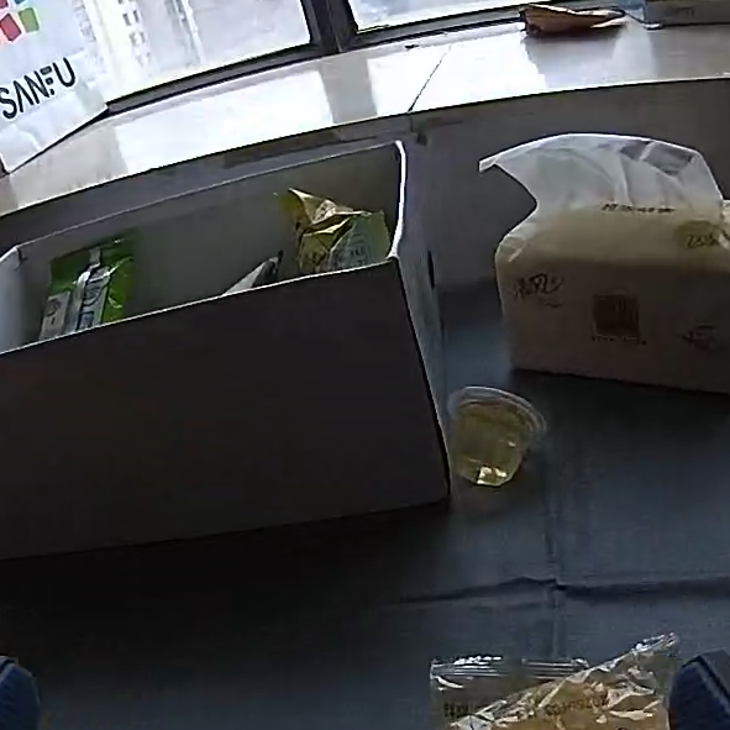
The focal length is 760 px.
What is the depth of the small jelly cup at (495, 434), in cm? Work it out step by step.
Actual span ≈ 4.6 cm
Edges: (495, 388), (495, 488)
Span in pixels = 488 - 388 = 100 px
Distance = focal length * actual span / span in pixels = 760 * 4.6 / 100 = 35.0 cm
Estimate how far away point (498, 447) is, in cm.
34.5
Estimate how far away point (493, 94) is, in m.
0.47
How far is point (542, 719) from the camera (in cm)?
21.8
